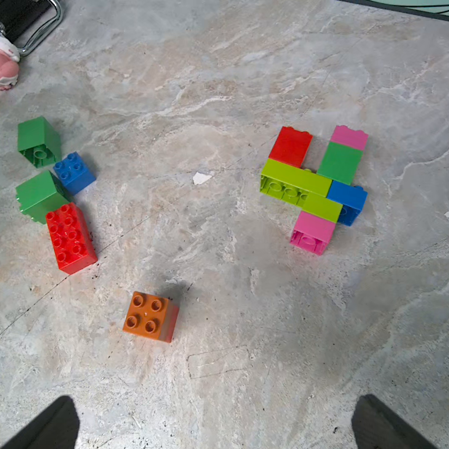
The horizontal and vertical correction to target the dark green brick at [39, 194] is 17.9cm to the left and 0.4cm up.
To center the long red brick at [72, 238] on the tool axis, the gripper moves 13.9cm to the left and 2.9cm down.
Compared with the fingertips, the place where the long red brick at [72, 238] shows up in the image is higher.
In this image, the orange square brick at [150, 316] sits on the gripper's left.
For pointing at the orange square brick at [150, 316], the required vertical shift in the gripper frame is down.
